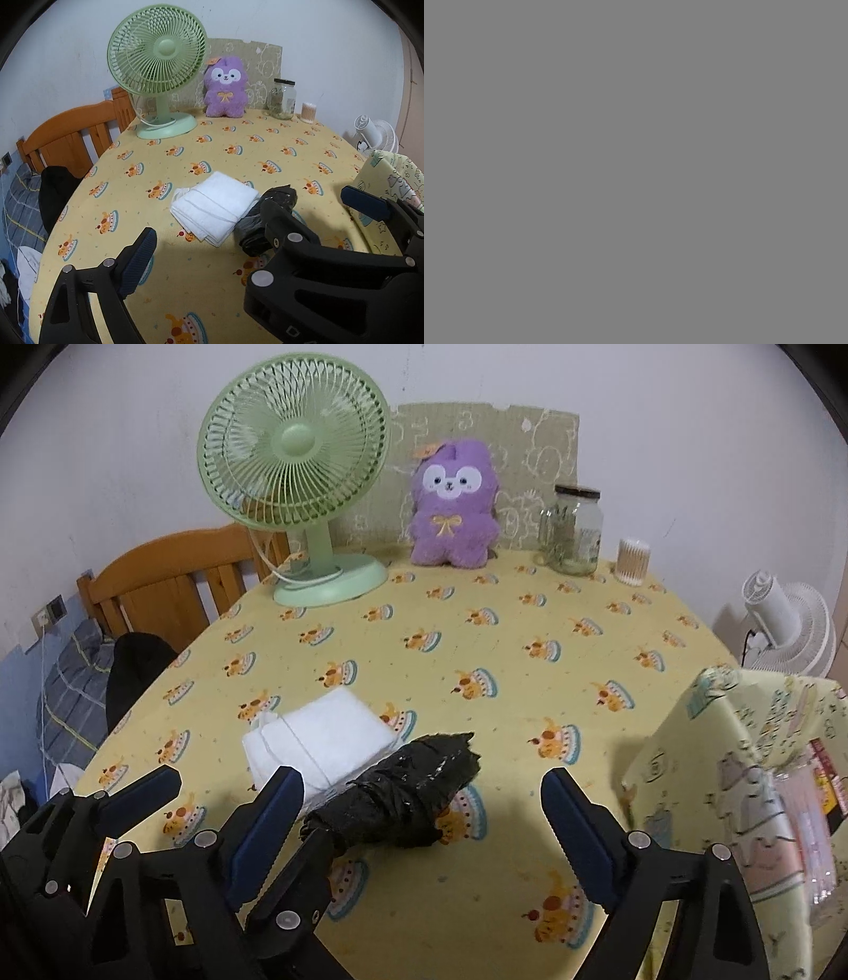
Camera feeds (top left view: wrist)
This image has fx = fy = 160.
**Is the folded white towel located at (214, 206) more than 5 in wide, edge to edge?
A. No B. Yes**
A

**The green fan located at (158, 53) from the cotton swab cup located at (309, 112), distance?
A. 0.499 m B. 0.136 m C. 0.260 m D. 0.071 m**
A

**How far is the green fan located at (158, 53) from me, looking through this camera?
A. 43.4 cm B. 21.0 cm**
B

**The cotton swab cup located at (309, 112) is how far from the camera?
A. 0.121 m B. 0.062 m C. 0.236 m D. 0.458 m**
D

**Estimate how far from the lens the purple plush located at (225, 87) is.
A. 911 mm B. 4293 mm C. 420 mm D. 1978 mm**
C

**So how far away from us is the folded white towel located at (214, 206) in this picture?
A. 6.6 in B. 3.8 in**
A

